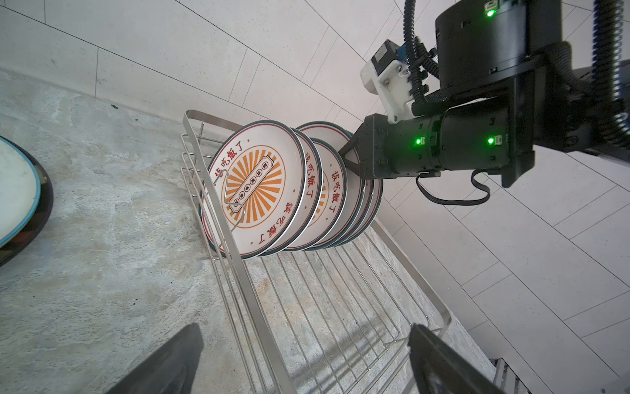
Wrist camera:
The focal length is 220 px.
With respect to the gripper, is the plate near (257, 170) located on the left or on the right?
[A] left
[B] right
A
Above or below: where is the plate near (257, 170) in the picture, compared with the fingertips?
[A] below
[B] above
B
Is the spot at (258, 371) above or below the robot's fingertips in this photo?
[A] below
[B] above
A
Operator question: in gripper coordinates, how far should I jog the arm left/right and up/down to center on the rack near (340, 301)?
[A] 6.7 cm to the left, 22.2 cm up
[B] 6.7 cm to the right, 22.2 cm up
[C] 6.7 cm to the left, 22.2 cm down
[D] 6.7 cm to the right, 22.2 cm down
D
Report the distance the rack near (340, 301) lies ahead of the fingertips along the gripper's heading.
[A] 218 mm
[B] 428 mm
A
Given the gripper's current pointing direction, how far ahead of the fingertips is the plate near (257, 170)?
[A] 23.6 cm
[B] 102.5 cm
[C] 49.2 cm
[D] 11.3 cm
A
